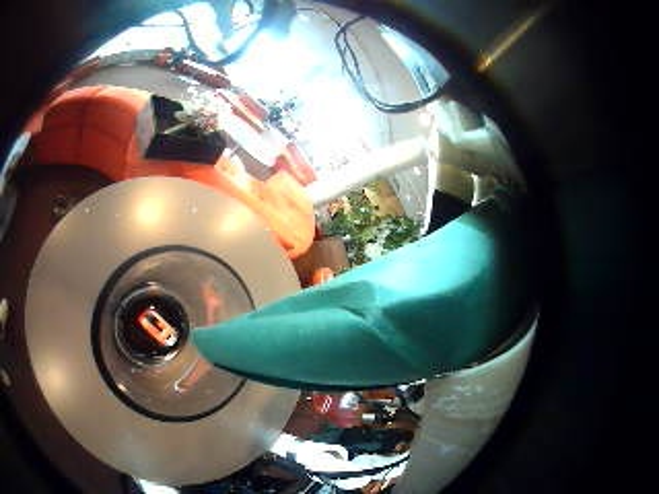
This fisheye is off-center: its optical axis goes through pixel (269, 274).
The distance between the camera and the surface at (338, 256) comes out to four hundred sixty-four centimetres.
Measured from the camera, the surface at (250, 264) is fifty-one centimetres away.
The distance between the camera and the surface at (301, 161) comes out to two hundred eighty-four centimetres.
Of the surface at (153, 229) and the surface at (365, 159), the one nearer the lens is the surface at (153, 229).
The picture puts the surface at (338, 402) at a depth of one hundred twenty-three centimetres.
